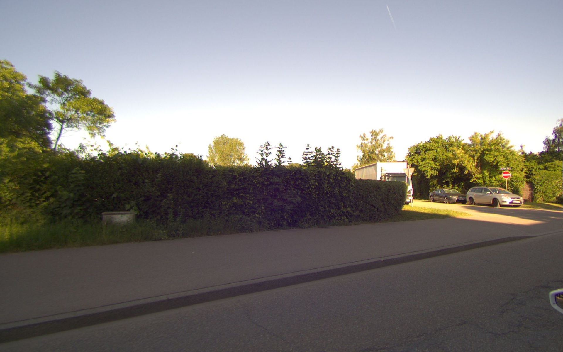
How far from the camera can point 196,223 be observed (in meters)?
8.33

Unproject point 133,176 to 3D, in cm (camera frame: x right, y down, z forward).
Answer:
(-422, -5, 812)

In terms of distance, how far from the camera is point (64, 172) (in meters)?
7.77

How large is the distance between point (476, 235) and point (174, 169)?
8.93 meters

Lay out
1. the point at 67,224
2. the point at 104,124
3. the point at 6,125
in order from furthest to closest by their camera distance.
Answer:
the point at 104,124, the point at 6,125, the point at 67,224

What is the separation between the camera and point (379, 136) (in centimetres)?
5623

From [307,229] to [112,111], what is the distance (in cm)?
804

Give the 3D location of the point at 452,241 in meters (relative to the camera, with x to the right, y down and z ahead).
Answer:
(4.38, 1.57, 7.50)

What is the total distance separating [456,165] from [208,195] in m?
29.3

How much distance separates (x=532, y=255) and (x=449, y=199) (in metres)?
22.8

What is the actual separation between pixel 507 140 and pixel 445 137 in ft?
21.3

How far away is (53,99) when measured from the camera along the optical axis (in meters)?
9.80

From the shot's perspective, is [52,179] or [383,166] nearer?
[52,179]

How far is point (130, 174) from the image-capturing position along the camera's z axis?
8128mm

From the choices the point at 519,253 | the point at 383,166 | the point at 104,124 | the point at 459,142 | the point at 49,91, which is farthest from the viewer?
the point at 459,142

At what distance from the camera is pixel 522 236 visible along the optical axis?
8.84 meters

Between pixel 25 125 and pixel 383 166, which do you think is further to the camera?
pixel 383 166

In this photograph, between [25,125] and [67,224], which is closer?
[67,224]

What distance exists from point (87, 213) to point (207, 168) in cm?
333

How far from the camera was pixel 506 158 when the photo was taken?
2514cm

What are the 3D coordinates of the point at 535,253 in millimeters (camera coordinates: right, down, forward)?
(5780, 1662, 6616)

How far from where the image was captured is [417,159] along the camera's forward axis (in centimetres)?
3253

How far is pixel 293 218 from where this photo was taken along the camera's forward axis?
9856mm
